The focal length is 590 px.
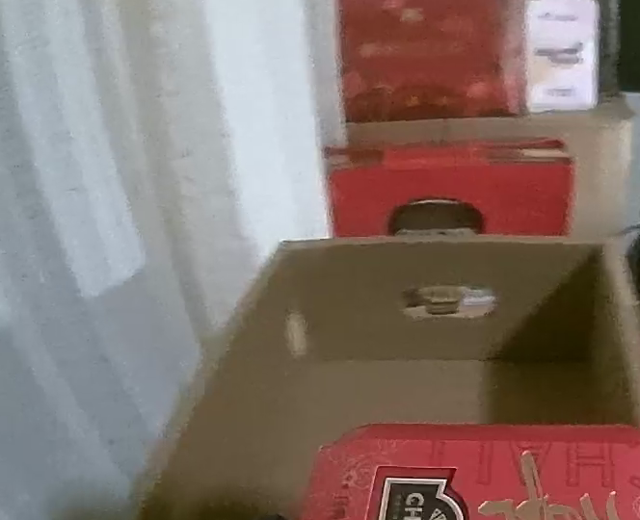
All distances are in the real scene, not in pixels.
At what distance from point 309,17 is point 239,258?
0.366 meters

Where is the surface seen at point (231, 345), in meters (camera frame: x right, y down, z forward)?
(-0.053, 0.049, 0.352)

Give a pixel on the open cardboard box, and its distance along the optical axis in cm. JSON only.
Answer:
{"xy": [398, 363], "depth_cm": 46.5}

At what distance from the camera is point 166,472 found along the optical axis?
27.2 cm

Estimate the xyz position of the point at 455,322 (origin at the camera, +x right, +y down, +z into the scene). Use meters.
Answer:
(0.101, 0.046, 0.437)

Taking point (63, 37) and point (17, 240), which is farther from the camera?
point (17, 240)

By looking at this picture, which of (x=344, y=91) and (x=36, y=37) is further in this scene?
(x=344, y=91)

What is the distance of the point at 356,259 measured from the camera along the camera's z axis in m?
0.430

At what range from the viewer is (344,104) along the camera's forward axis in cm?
73.3

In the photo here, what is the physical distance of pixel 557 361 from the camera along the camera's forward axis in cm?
42.6

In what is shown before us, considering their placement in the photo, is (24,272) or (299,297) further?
(299,297)

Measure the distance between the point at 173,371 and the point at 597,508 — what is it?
0.443 metres

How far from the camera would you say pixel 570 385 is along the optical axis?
1.321 ft

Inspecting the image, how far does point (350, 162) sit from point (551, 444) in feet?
2.062

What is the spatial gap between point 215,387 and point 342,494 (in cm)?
23.3

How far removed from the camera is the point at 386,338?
46.0 centimetres

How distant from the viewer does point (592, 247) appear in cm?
36.9

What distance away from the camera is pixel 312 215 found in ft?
1.973
